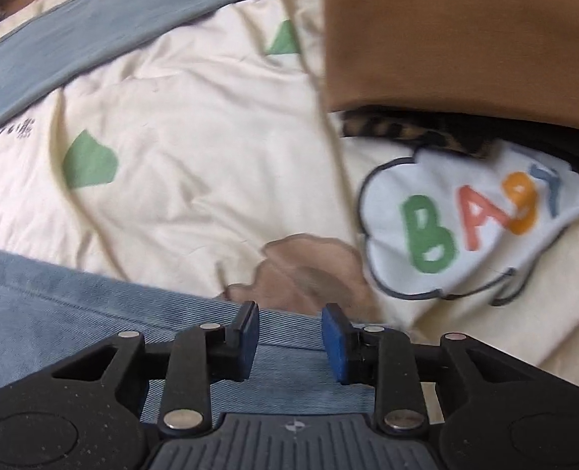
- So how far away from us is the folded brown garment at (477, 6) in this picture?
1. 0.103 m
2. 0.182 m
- 2
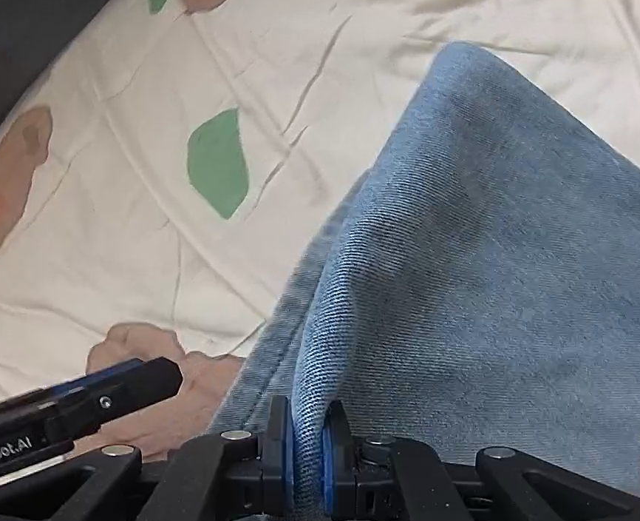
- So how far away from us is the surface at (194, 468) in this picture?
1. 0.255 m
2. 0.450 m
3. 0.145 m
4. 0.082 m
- 4
